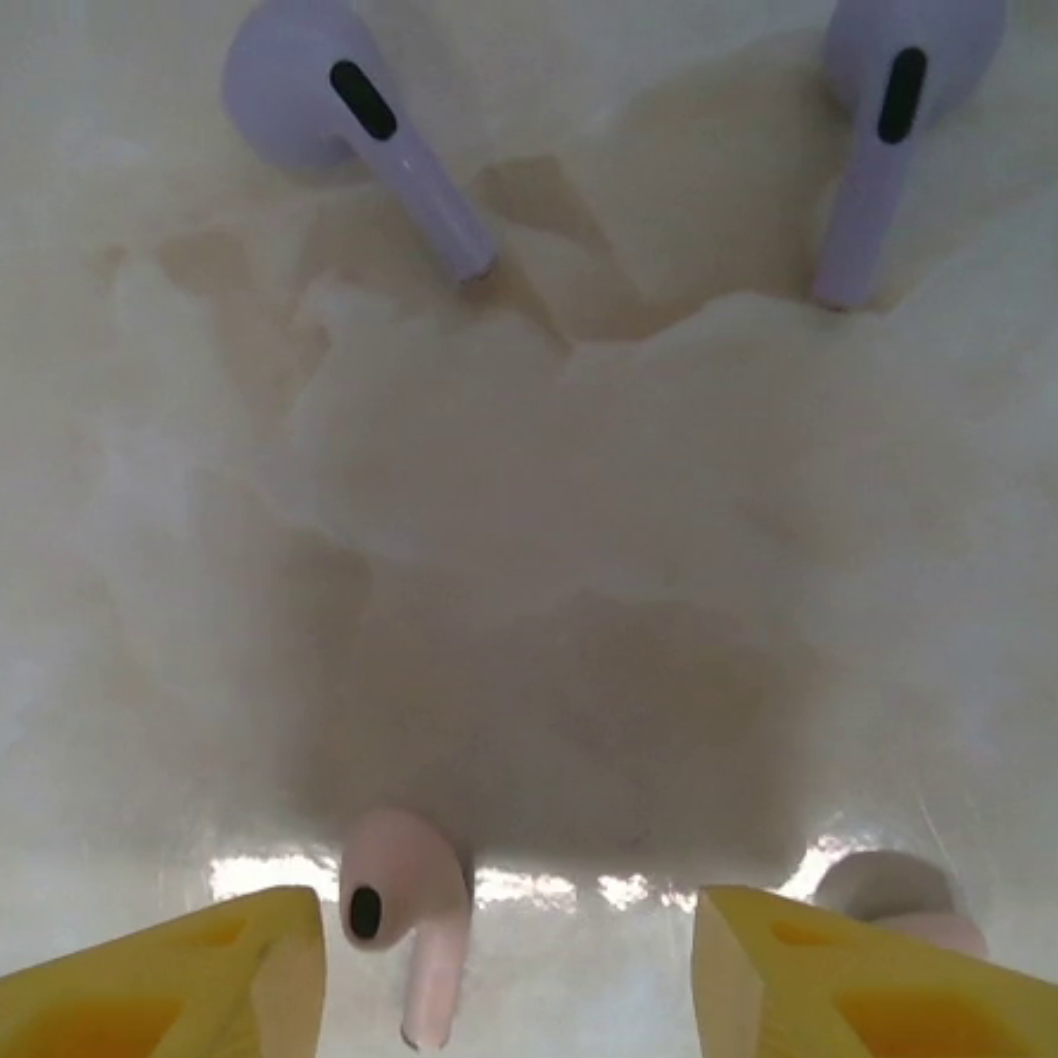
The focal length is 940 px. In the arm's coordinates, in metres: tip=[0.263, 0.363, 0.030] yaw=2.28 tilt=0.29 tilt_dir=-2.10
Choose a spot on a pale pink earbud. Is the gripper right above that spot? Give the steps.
Pale pink earbud: at (404, 883)
Going straight down, the gripper lands at: (524, 839)
Error right in the picture: about -0.012 m
Error up in the picture: about 0.000 m
Picture right, in the arm's axes = (cos(yaw), sin(yaw)) = (cos(2.28), sin(2.28)) = (-0.651, 0.759)
Picture up, in the arm's axes = (-sin(yaw), cos(yaw)) = (-0.759, -0.651)
Move = error right * picture right + error up * picture up = -0.012 * (-0.651, 0.759) + 0.000 * (-0.759, -0.651) = (0.008, -0.009) m
New position = tip + move = (0.263, 0.363) + (0.008, -0.009) = (0.271, 0.354) m
Length of the move = sqrt(0.008^2 + (-0.009)^2) = 0.012 m
Lined up (within 0.02 m)? 0.012 < 0.02, so yes
